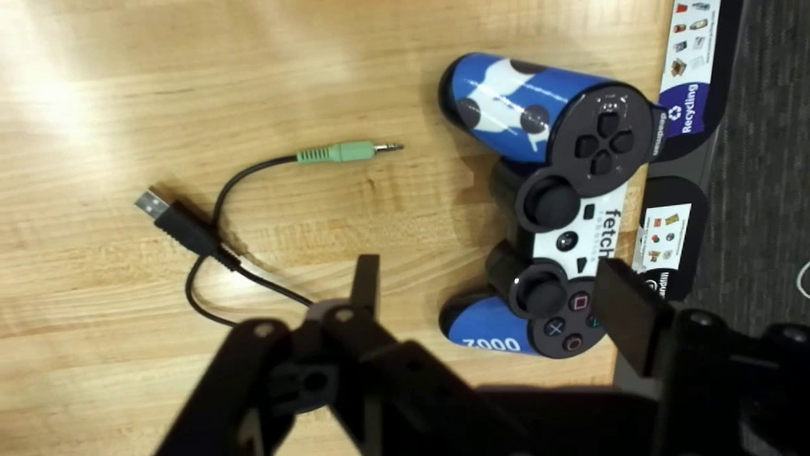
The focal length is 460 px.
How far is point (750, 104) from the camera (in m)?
1.291
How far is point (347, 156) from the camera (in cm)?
21.9
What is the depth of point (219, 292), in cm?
25.9
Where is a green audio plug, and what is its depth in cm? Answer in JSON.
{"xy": [345, 151], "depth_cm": 21.8}
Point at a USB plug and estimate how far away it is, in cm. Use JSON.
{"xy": [183, 228], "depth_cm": 22.6}
